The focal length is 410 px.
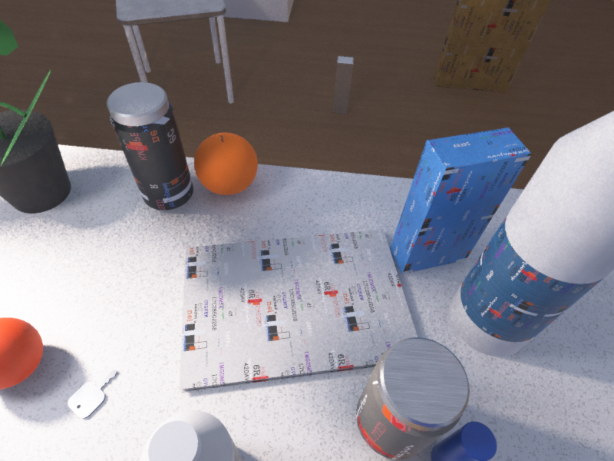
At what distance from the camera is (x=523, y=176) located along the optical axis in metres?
1.832

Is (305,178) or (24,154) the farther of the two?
(305,178)

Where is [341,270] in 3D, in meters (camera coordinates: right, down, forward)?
(0.041, 0.047, 0.491)

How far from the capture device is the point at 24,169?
473 mm

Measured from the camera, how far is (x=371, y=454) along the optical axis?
14.99 inches

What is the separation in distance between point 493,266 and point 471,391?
5.55 inches

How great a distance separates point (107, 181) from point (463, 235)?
18.82 inches

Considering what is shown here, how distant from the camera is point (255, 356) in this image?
1.390 ft

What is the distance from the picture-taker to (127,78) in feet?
7.142

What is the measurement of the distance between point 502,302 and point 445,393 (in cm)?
12.1

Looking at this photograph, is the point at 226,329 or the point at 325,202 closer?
the point at 226,329

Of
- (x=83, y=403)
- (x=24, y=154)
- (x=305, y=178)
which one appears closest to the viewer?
(x=83, y=403)

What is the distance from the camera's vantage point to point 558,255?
0.999ft

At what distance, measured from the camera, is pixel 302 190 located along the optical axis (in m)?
0.580

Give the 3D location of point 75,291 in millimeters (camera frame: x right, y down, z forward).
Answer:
(-266, 70, 471)

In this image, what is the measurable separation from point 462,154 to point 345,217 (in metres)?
0.208

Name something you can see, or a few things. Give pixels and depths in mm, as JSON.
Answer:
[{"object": "key", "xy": [89, 396], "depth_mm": 400}, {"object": "jar", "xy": [151, 144], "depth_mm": 456}, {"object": "book", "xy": [289, 308], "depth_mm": 458}]

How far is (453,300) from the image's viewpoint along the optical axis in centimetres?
46.6
